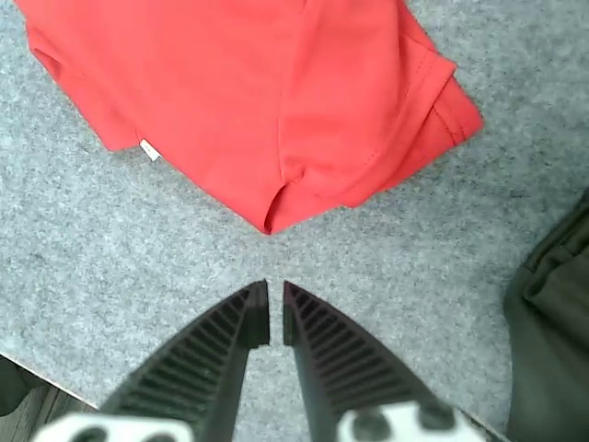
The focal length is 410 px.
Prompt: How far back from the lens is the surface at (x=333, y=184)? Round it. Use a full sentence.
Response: The photo places the surface at (x=333, y=184) at a depth of 22 centimetres.

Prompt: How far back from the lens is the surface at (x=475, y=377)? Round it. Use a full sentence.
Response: The photo places the surface at (x=475, y=377) at a depth of 24 centimetres.

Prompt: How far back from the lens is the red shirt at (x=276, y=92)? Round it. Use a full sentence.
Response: The photo places the red shirt at (x=276, y=92) at a depth of 20 centimetres.

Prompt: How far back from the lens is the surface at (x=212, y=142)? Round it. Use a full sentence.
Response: The photo places the surface at (x=212, y=142) at a depth of 22 centimetres.

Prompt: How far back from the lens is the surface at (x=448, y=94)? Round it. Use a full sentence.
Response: The photo places the surface at (x=448, y=94) at a depth of 23 centimetres.

